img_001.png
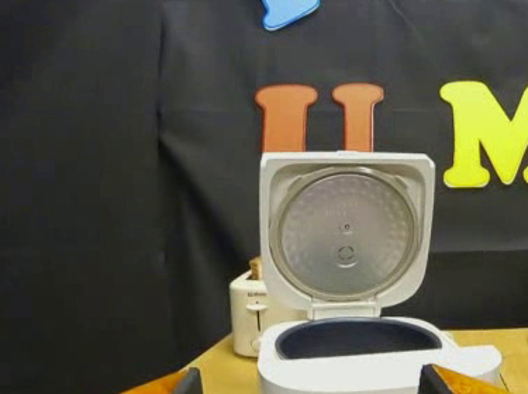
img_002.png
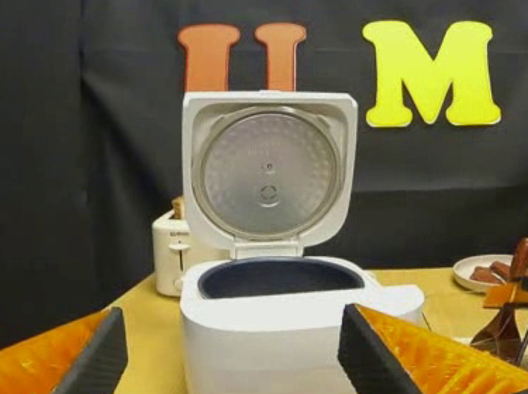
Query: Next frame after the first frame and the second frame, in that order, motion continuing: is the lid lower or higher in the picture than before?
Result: higher
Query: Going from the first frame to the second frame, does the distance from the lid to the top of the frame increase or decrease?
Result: decrease
